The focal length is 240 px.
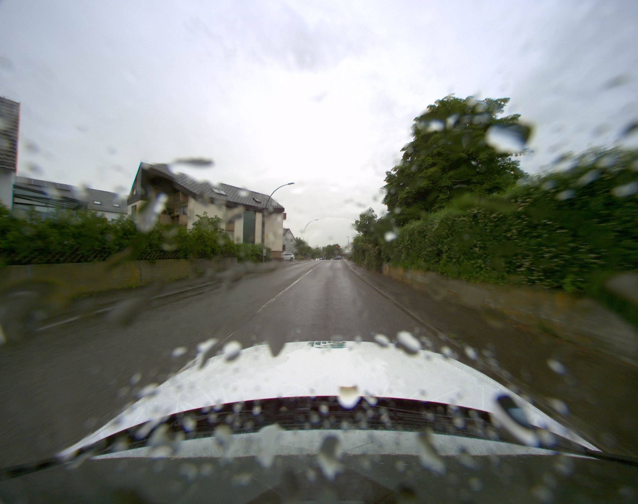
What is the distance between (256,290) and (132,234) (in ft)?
18.2

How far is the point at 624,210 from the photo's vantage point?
2918 millimetres

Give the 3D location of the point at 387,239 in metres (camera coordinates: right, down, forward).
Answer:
(3.80, -0.67, 14.17)

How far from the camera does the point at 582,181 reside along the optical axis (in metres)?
3.36

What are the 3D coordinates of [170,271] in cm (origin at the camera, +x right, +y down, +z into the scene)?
(-736, 99, 1147)

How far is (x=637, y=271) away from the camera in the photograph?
2.90 meters

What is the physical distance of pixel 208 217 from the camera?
25.6m

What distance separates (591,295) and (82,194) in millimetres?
52348

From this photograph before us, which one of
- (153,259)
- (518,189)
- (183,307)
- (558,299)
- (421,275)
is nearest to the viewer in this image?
(558,299)

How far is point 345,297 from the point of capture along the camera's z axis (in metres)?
8.19

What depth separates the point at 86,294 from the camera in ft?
24.7

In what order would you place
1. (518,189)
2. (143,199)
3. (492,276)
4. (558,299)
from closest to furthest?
(558,299) → (518,189) → (492,276) → (143,199)

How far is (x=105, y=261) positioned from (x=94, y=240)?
838mm

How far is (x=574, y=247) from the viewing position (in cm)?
359

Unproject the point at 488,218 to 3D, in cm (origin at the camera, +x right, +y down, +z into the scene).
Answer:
(376, -71, 545)

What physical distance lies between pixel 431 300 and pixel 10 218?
1191cm

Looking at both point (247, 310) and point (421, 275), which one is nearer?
point (247, 310)

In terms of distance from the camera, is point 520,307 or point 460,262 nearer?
point 520,307

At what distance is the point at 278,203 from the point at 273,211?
3.52 metres

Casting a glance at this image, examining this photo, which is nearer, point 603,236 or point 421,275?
point 603,236

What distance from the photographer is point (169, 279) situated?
11.4m

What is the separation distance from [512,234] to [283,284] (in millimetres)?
9471

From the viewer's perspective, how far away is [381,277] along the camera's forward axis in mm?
13691
